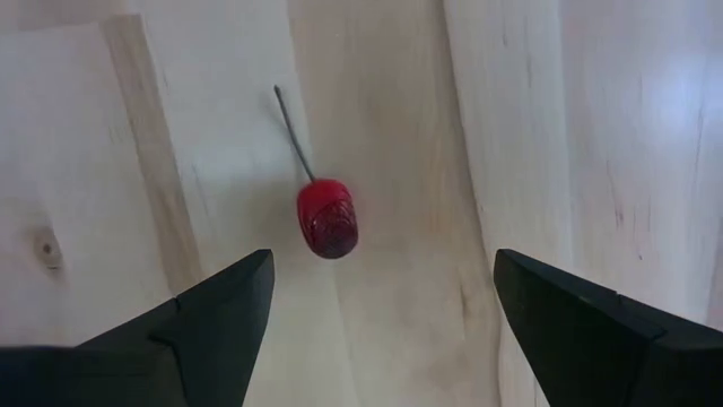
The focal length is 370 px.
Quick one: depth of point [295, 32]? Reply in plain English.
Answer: Point [295, 32] lies at roughly 4.5 inches from the camera.
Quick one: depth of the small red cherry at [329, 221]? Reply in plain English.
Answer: The small red cherry at [329, 221] lies at roughly 4.3 inches from the camera.
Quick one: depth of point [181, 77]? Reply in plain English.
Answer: Point [181, 77] lies at roughly 4.5 inches from the camera.
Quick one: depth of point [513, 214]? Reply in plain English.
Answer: Point [513, 214] lies at roughly 5.1 inches from the camera.
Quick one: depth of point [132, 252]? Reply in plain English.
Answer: Point [132, 252] lies at roughly 4.8 inches from the camera.
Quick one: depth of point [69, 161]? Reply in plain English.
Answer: Point [69, 161] lies at roughly 4.6 inches from the camera.
